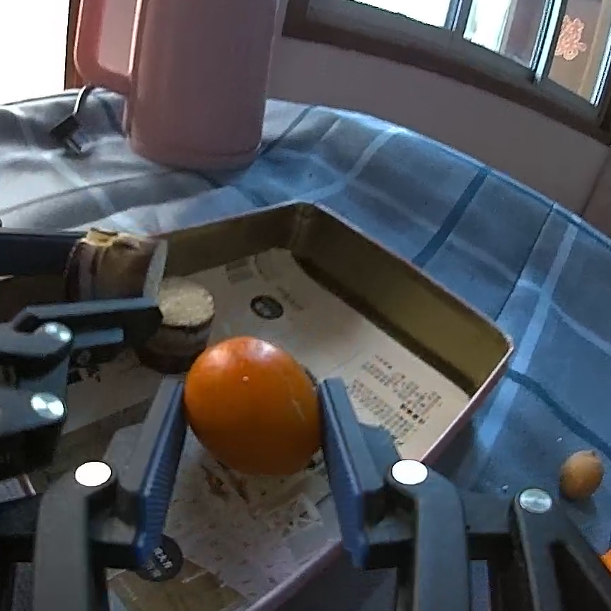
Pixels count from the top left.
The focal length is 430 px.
Prompt: Moving the center of a region of interest from the orange near 250,398 over to the tan round fruit near 580,475, is the horizontal move to the left or right?
Response: Right.

Prompt: If the orange near 250,398 were turned to face the tan round fruit near 580,475, would it be facing to the right or left in the photo?
Response: Right.

